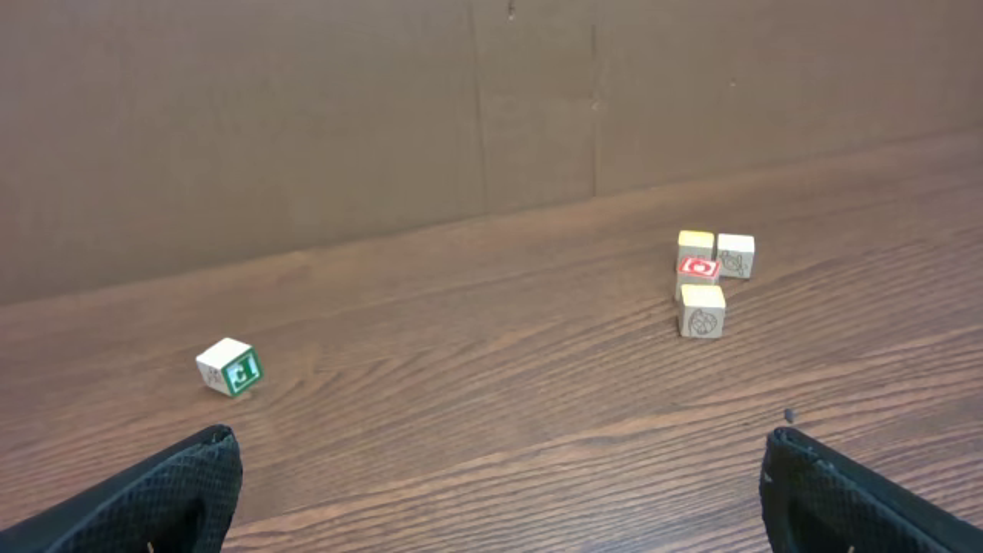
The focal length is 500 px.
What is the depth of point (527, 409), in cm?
33.7
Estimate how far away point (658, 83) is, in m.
0.617
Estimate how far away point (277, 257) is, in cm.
57.8
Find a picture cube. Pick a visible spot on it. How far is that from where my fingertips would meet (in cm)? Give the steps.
Where the fingertips would meet: at (488, 454), depth ~ 9.5 cm
Picture cube: at (231, 367), depth ~ 36.1 cm
Forward = object depth - fingertip depth = 36.1 - 9.5 = 26.6 cm
Right of the fingertips ~ -19.0 cm
Down from the fingertips ~ 3.2 cm
Distance = sqrt(forward**2 + right**2 + down**2) = sqrt(26.6**2 + (-19.0)**2 + 3.2**2) = 32.8 cm
